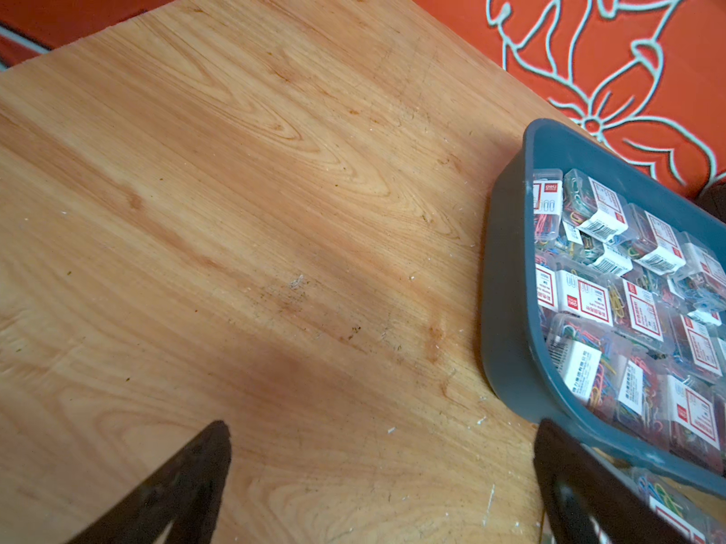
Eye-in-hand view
**Question:** Depth ordering question: the surface at (x=79, y=98) in front of the surface at (x=179, y=384) relative to the camera? Write 1 for yes and 0 for no.
**Answer:** 0

**Question:** Depth reading at the surface at (x=583, y=332)? Round it.
**Answer:** 21 cm

**Question:** Identify whichever of the surface at (x=672, y=316) and the surface at (x=397, y=367) lies farther from the camera.
**Answer:** the surface at (x=672, y=316)

**Question:** Which lies at the greater depth: the surface at (x=425, y=446) or the surface at (x=306, y=228)?
**Answer:** the surface at (x=306, y=228)

**Question:** The surface at (x=306, y=228) and the surface at (x=672, y=316): distance? Round it.
**Answer:** 35 cm

**Question:** How far is the surface at (x=583, y=332) to the surface at (x=179, y=384)? Round it.
**Answer:** 26 cm

**Question:** Distance between the surface at (x=397, y=367) and the surface at (x=425, y=446) please
Round it.
**Answer:** 5 cm

